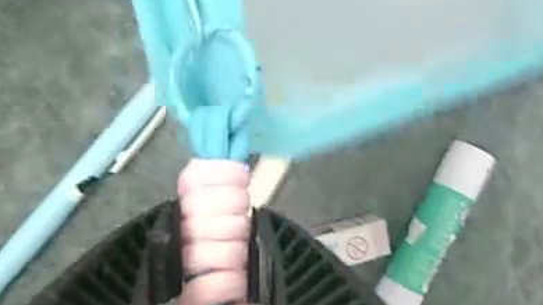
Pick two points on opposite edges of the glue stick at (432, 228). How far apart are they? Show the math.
Physical span ≈ 2.0 cm
Edges: (412, 218), (454, 239)
Span in pixels = √((454 − 412)² + (239 − 218)²) = 47 px
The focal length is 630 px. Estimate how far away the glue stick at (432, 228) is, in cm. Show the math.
Depth = focal length × physical span / span in pixels = 630 × 2.0 / 47 = 26.8 cm
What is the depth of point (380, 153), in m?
0.29
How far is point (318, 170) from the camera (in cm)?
28.6
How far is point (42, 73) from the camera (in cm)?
25.7
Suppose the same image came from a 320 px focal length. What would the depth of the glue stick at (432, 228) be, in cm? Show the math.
Depth = focal length × physical span / span in pixels = 320 × 2.0 / 47 = 13.6 cm
